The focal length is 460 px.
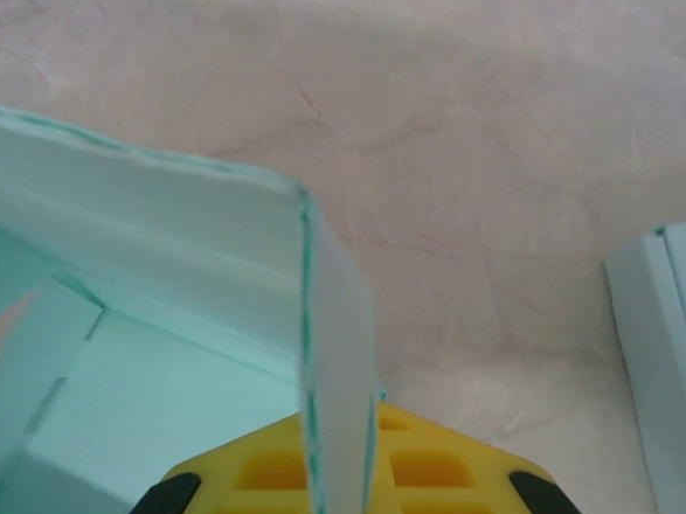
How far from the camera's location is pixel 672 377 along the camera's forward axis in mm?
148

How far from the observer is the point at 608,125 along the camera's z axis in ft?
0.691

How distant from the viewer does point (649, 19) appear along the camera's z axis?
221 mm

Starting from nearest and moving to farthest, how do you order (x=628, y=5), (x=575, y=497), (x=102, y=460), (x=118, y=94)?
(x=575, y=497) → (x=102, y=460) → (x=628, y=5) → (x=118, y=94)

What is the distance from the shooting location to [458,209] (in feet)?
0.694

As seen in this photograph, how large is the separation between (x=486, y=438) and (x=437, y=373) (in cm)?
3.2

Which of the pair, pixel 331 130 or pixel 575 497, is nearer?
pixel 575 497

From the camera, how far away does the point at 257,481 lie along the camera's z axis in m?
0.071

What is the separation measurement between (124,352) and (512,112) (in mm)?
214

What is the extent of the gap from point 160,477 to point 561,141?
0.233 m

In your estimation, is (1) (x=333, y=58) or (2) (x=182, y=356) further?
(1) (x=333, y=58)

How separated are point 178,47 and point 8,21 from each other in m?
0.123

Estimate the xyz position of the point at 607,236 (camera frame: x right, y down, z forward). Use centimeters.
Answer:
(11.5, -0.9, 19.8)

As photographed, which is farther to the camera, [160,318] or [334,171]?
[334,171]

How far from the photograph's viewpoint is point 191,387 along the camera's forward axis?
0.203 m

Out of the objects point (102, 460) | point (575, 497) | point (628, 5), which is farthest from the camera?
point (628, 5)

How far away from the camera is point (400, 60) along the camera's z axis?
237 millimetres

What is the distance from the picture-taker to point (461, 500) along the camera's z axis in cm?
5.8

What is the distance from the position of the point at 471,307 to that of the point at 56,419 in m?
0.191

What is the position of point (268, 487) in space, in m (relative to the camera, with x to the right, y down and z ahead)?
(-0.012, 0.036, 0.072)

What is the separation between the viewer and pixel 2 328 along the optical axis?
228 millimetres

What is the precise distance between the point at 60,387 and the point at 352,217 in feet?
0.507

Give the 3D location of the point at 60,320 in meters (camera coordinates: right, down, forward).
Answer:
(-0.121, 0.027, 0.196)
